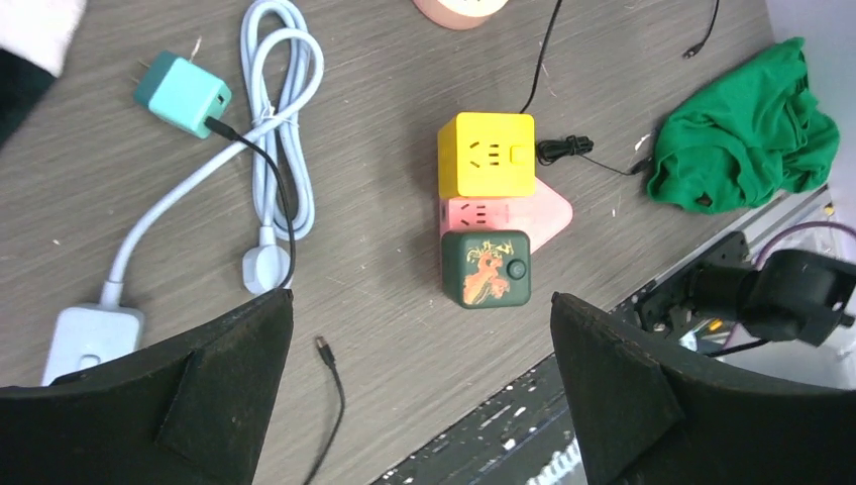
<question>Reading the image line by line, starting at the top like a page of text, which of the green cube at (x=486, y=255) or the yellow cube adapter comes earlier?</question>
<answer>the yellow cube adapter</answer>
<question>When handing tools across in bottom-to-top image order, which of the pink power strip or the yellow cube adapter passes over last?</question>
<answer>the yellow cube adapter</answer>
